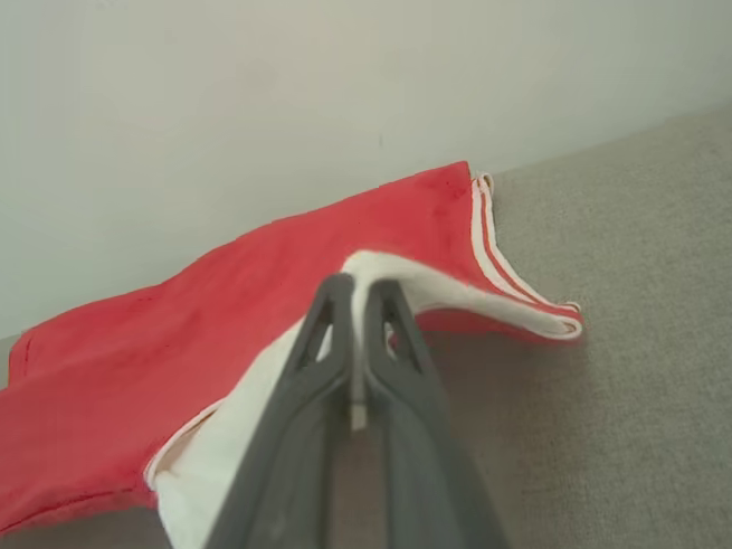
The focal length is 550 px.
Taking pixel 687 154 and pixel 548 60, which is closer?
pixel 687 154

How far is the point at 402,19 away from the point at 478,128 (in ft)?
0.42

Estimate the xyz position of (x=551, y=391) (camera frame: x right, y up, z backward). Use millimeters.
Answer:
(75, -48, -226)

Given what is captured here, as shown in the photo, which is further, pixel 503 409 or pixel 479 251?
pixel 479 251

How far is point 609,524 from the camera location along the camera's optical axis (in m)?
0.18

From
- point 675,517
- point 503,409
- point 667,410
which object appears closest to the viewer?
point 675,517

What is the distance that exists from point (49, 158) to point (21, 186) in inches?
2.53

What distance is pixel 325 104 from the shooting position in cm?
52.9

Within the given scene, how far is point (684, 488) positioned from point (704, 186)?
0.554 ft

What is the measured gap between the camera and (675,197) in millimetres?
281

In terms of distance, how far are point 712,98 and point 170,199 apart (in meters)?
0.56

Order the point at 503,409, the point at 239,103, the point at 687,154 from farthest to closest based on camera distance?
the point at 239,103
the point at 687,154
the point at 503,409

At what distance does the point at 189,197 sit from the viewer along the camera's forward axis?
622 millimetres

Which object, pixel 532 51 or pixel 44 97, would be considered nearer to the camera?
pixel 532 51

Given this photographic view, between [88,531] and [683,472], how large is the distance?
265 mm

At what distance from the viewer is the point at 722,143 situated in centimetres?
30.2

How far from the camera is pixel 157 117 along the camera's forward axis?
0.56 metres

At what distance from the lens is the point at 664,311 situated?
0.756ft

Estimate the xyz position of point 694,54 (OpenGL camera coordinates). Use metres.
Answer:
(0.288, 0.192, -0.455)

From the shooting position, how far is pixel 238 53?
50.5 cm

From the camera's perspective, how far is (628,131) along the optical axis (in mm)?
508

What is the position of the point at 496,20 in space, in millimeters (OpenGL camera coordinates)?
(114, 220, -458)

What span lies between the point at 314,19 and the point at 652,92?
12.36 inches
